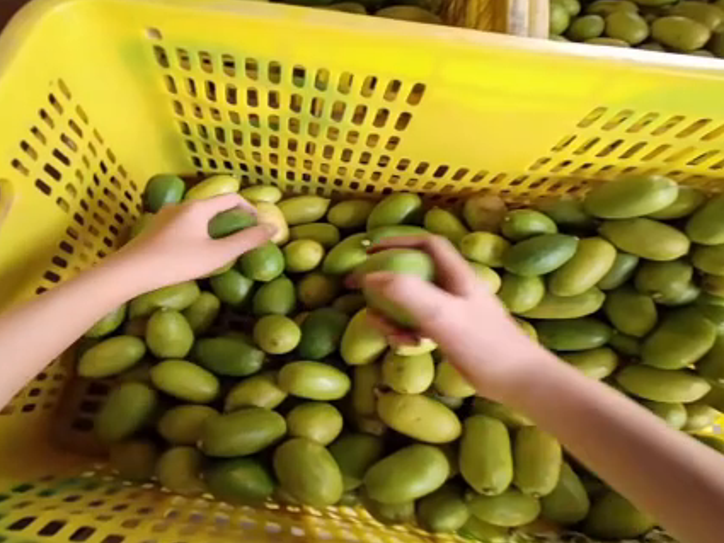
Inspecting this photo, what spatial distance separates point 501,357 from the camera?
0.934 feet

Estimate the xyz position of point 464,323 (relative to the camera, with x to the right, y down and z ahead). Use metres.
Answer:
(0.050, 0.034, 0.285)

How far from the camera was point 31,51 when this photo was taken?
272 mm

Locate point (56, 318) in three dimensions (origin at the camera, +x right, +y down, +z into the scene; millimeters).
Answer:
(-164, 34, 267)

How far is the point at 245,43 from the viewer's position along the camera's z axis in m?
0.319

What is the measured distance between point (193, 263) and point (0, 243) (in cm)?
12.3

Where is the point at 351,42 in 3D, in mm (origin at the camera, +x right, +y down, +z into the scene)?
(-6, -185, 312)

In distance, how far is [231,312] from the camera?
0.515 m

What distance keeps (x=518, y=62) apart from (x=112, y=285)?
298mm

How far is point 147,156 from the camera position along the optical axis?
47.7 centimetres

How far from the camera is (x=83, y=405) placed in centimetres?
47.8

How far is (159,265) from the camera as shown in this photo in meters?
0.320

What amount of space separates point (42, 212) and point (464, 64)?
30.8 centimetres

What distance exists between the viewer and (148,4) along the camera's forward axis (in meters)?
0.288

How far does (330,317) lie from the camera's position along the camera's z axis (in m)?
0.461
